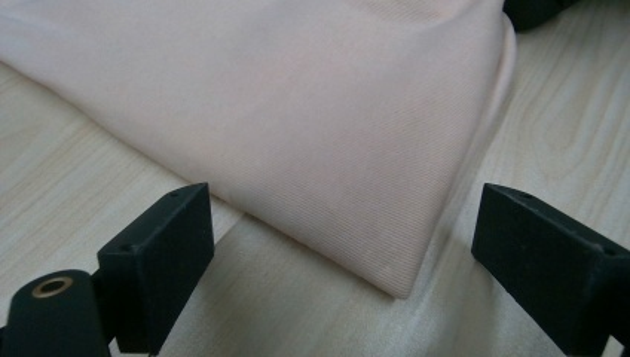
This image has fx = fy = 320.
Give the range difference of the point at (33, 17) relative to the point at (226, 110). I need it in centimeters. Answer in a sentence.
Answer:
The depth of the point at (33, 17) exceeds that of the point at (226, 110) by 2.7 cm.
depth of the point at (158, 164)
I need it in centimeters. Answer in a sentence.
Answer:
The camera sees the point at (158, 164) at a depth of 11.7 cm.
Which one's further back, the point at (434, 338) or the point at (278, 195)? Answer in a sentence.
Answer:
Of the point at (434, 338) and the point at (278, 195), the one sitting further away is the point at (278, 195).
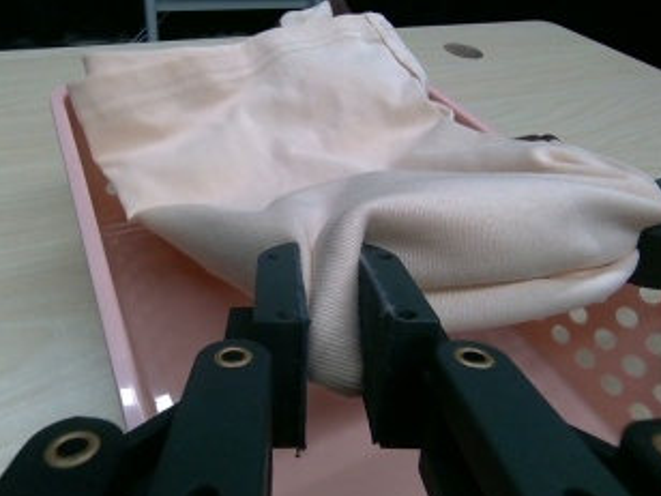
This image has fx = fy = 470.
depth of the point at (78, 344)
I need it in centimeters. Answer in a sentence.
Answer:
The camera sees the point at (78, 344) at a depth of 21.4 cm.
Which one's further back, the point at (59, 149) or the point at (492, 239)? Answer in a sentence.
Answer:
Of the point at (59, 149) and the point at (492, 239), the one sitting further away is the point at (59, 149).
